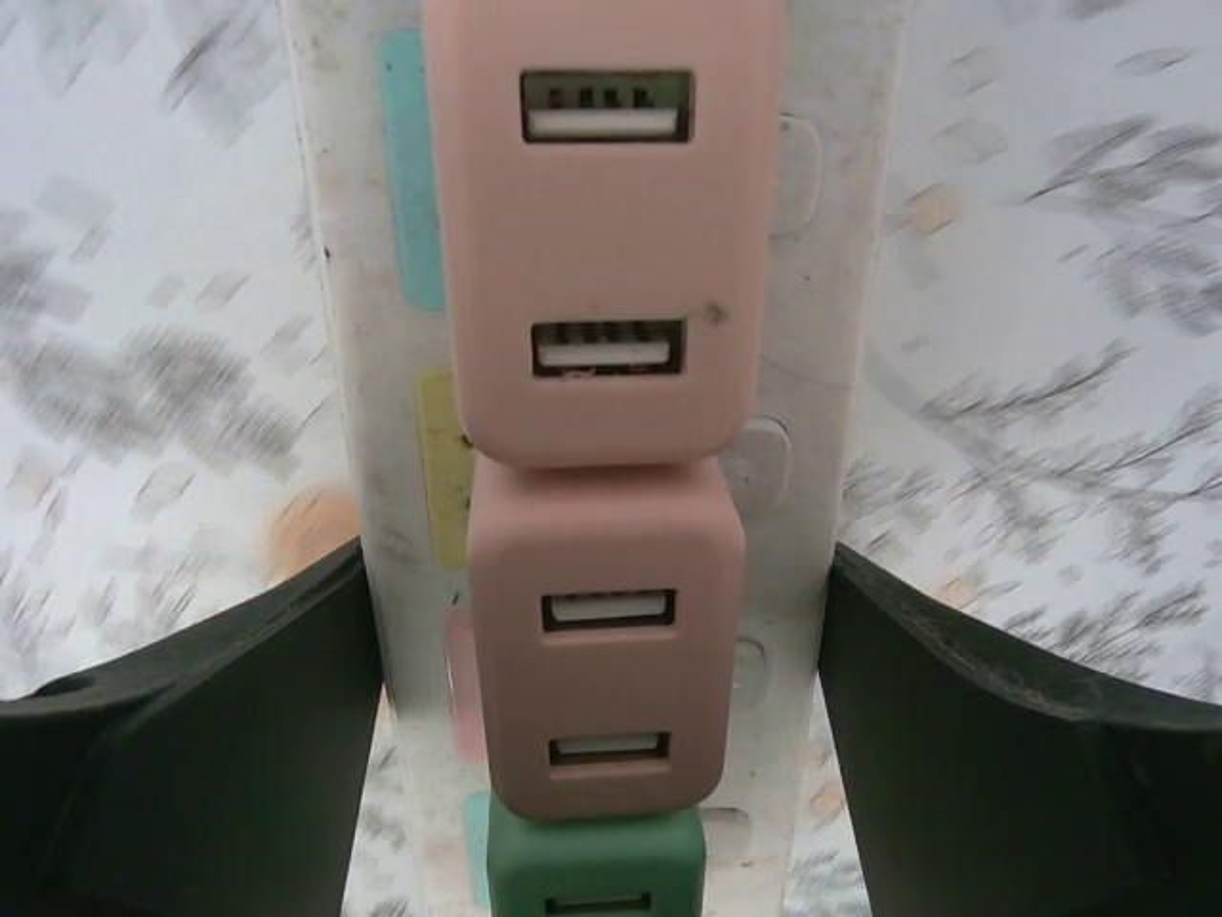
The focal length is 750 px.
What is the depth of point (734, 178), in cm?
7.4
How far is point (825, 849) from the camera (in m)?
0.209
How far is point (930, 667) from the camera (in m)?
0.091
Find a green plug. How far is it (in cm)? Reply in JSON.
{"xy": [596, 870], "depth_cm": 10.0}
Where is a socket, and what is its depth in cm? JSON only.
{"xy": [340, 344], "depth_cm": 10.3}
